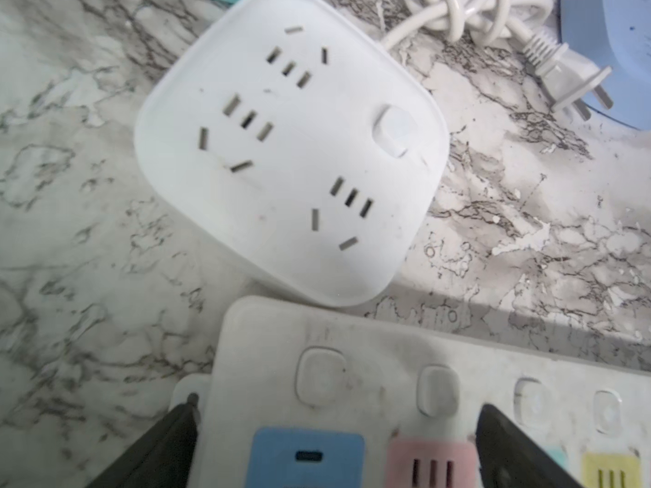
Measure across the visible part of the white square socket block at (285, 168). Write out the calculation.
True span ≈ 9.3 cm
Edge pixels: (221, 245), (386, 51)
Span in pixels = √((386 − 221)² + (245 − 51)²) = 255 px
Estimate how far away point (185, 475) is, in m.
0.087
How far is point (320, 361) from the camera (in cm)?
8.9
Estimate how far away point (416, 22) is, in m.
0.160
